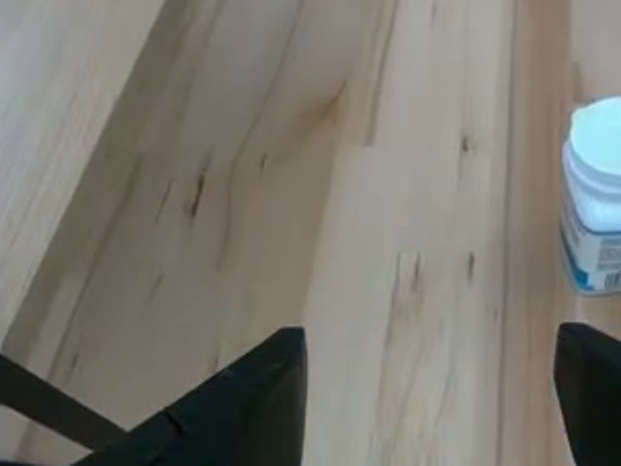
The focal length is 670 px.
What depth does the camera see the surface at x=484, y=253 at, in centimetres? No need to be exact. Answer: Approx. 32 cm
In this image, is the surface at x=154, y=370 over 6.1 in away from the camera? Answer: Yes
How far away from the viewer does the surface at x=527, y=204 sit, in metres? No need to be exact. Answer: Approx. 0.33 m
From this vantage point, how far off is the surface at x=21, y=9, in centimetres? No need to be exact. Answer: Approx. 27 cm
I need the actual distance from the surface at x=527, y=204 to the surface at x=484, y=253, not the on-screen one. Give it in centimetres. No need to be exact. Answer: Approx. 4 cm
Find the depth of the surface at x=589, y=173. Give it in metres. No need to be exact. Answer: Approx. 0.24 m
